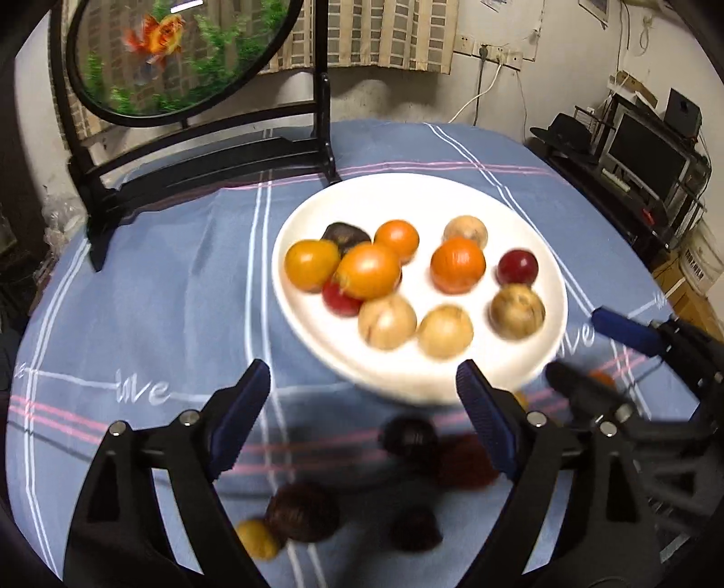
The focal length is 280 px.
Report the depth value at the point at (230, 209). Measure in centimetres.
29.8
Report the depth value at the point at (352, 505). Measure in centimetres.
12.8
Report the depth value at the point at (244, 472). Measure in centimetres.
13.5
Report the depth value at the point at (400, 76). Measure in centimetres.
76.4
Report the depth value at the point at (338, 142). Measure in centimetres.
40.7
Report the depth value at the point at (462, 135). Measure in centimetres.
44.3
